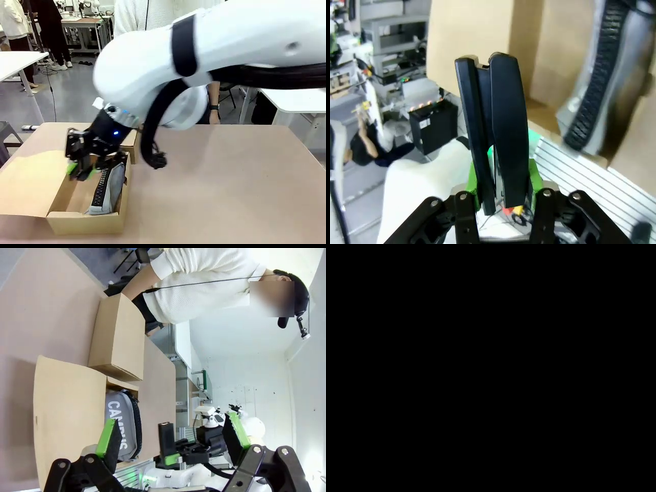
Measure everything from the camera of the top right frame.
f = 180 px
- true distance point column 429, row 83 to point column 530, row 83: 187cm
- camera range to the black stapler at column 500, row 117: 10cm
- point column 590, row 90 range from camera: 16cm
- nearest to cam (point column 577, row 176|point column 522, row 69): Point column 522, row 69
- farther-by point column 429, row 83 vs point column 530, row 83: 165cm
